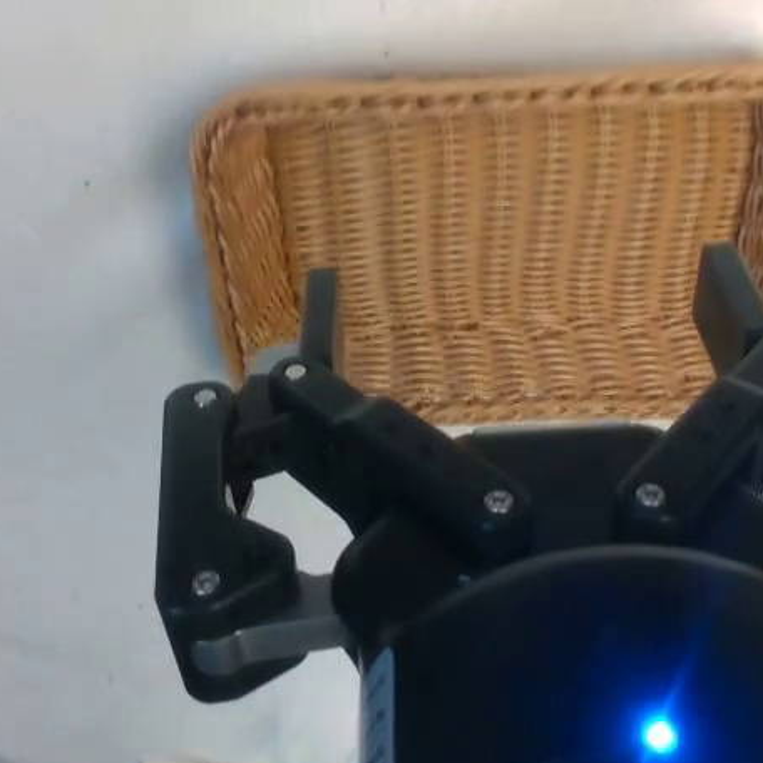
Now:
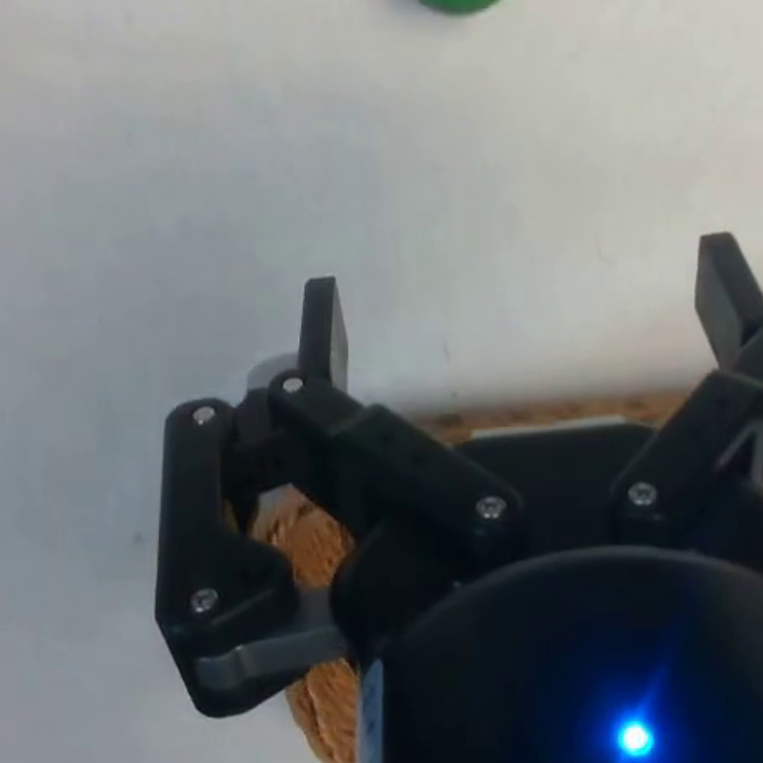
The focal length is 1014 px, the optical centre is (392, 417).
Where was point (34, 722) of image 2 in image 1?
out of view
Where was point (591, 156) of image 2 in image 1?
out of view
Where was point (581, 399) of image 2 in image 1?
[494, 77]
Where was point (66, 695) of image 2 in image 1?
[6, 360]
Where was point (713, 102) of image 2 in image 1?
out of view
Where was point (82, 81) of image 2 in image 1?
out of view
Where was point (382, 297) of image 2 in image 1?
out of view
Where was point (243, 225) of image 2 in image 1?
out of view
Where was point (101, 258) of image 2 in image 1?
out of view
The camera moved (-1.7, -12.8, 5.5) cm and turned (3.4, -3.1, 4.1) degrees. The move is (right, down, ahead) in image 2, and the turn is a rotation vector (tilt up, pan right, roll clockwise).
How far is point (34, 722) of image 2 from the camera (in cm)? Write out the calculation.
In image 1: out of view, so can't triangulate
Depth: about 54.6 cm
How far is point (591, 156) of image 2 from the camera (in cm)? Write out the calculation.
In image 1: out of view, so can't triangulate
Depth: about 37.0 cm
